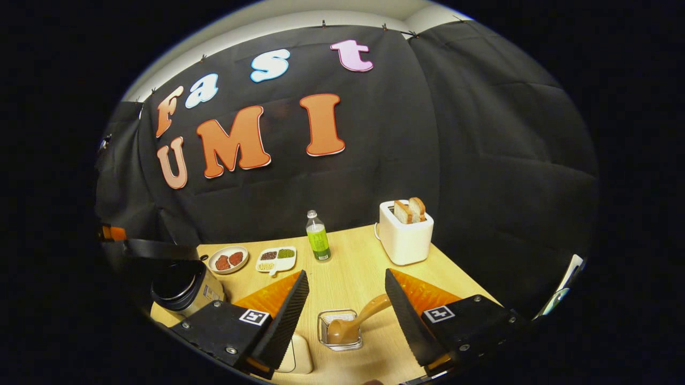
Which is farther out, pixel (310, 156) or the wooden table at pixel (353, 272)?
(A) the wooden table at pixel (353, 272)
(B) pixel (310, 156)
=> B
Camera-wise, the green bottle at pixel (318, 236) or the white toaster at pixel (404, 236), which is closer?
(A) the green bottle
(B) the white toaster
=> B
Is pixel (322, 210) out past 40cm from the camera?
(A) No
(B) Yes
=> B
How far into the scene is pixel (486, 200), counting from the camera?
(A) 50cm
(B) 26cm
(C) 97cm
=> A
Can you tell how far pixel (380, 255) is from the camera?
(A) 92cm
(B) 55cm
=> B
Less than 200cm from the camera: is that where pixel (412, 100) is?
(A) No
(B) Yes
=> B
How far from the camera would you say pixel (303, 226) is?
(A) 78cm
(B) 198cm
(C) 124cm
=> A
